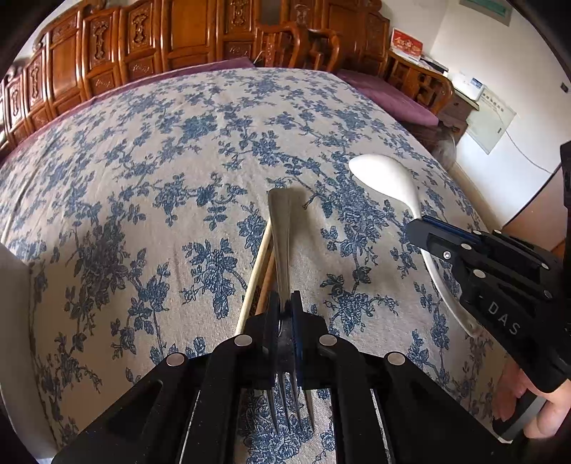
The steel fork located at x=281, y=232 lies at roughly 16.9 centimetres from the camera.
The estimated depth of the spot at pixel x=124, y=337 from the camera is 11.1 centimetres.
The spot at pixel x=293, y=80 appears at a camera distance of 37.0 centimetres.
